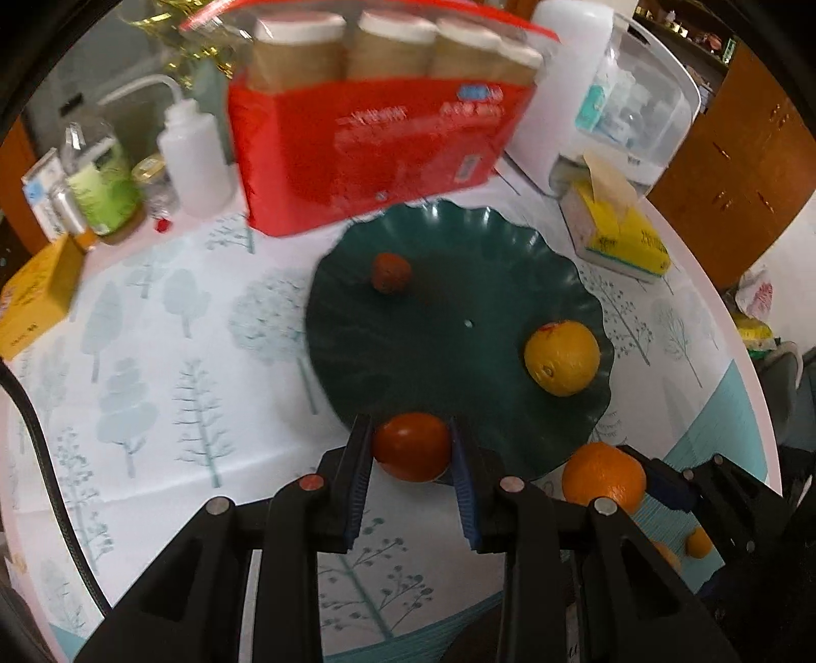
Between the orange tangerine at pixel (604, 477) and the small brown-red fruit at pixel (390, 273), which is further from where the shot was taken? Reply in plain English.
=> In terms of distance to the camera, between the small brown-red fruit at pixel (390, 273) and the orange tangerine at pixel (604, 477) the larger belongs to the small brown-red fruit.
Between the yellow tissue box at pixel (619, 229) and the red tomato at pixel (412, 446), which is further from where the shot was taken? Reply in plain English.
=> In terms of distance to the camera, between the red tomato at pixel (412, 446) and the yellow tissue box at pixel (619, 229) the larger belongs to the yellow tissue box.
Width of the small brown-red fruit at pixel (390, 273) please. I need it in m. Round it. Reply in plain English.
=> Edge to edge, the small brown-red fruit at pixel (390, 273) spans 0.03 m.
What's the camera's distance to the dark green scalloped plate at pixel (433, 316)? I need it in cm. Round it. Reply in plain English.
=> The dark green scalloped plate at pixel (433, 316) appears at a camera distance of 23 cm.
